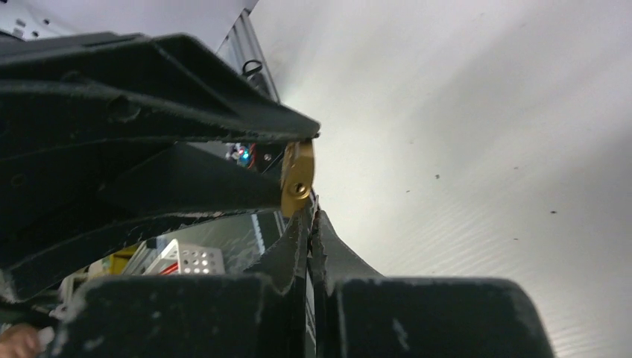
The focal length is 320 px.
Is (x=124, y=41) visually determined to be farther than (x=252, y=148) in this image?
No

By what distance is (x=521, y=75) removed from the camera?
274 mm

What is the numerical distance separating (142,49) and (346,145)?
297 millimetres

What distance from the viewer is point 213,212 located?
5.99 inches

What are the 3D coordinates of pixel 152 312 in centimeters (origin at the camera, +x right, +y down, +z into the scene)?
(-1.6, 1.3, 3.2)

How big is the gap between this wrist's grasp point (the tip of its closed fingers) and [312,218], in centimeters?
2.0

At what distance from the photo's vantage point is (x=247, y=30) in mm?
668

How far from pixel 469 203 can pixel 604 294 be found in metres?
0.107

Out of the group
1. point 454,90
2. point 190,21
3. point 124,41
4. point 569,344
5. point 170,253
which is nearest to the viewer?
point 124,41

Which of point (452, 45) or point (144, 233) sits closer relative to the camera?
point (144, 233)

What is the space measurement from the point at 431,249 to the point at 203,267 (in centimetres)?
36.5

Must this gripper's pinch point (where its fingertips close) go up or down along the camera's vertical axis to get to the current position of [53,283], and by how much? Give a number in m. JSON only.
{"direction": "down", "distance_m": 0.023}

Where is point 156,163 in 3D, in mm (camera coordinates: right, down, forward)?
(-83, -9, 168)

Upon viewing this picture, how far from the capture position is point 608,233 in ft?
0.708

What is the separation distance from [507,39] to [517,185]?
134 millimetres

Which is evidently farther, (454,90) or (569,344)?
(454,90)

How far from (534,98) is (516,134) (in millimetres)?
32

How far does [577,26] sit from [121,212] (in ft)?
1.115

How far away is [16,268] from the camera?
10.9cm

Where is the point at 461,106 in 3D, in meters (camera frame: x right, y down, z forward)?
(0.141, -0.071, 0.307)

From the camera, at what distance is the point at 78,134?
101 millimetres

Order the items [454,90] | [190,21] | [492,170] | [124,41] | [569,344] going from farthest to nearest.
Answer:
1. [190,21]
2. [454,90]
3. [492,170]
4. [569,344]
5. [124,41]

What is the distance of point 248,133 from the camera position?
133 mm

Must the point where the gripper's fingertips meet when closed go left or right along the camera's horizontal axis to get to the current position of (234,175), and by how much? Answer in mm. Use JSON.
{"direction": "left", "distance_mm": 42}

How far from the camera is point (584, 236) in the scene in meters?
0.224

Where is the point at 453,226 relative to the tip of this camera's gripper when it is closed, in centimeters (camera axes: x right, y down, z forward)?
(12.7, 2.5, 14.1)

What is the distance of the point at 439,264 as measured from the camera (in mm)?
293
